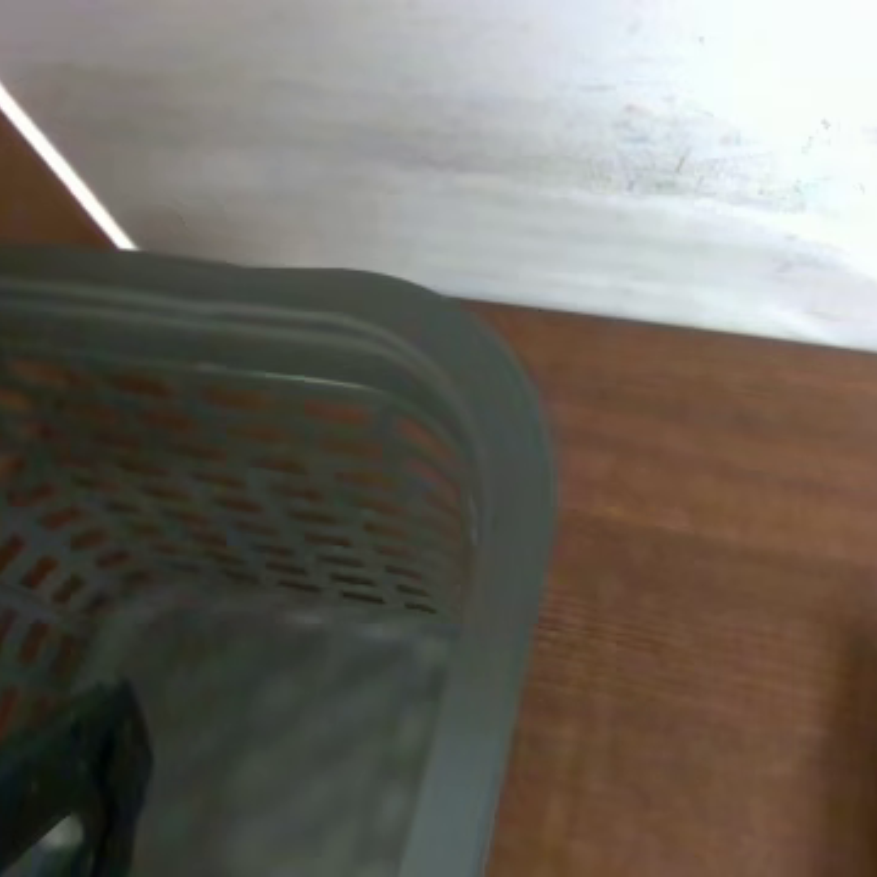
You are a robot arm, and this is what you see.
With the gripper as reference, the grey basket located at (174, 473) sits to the left.
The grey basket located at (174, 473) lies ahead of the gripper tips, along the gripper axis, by 21.5 centimetres.
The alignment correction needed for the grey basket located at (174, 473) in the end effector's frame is 15.1 centimetres left and 8.3 centimetres down.
